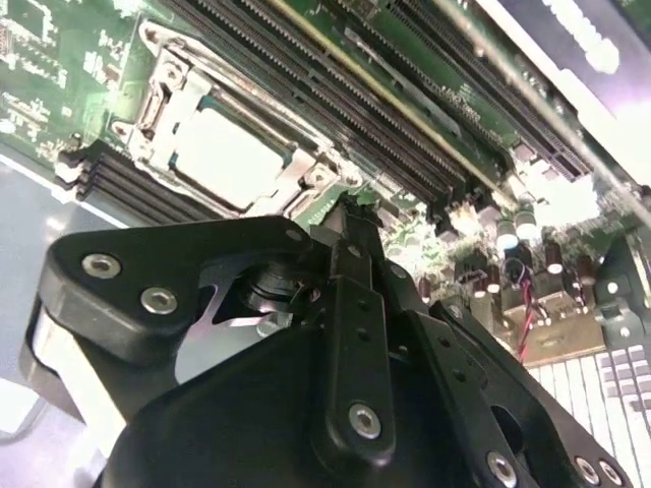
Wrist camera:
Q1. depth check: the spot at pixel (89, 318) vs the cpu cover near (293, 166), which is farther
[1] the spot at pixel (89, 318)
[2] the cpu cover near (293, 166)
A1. 2

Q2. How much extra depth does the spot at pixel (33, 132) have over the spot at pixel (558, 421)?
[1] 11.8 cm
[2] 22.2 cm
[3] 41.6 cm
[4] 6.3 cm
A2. 1

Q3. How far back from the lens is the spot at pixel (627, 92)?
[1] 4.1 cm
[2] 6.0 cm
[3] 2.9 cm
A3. 2

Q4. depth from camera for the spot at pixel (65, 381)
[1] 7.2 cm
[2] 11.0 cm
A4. 1

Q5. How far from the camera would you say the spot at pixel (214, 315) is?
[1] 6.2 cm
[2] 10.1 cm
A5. 2

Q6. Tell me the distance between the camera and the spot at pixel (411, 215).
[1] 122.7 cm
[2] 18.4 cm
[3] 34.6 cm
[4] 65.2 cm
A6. 2

